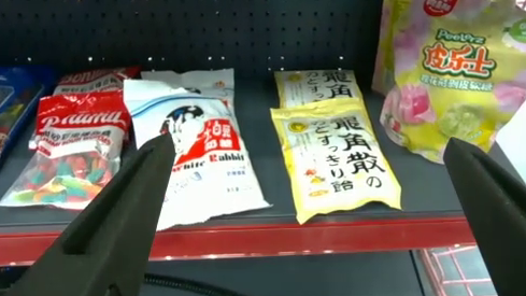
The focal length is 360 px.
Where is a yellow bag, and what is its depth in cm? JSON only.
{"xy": [337, 166], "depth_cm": 39.8}
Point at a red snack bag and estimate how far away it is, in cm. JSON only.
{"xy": [84, 120], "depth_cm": 41.9}
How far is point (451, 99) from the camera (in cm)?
38.5
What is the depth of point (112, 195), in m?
0.094
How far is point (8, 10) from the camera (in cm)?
46.6
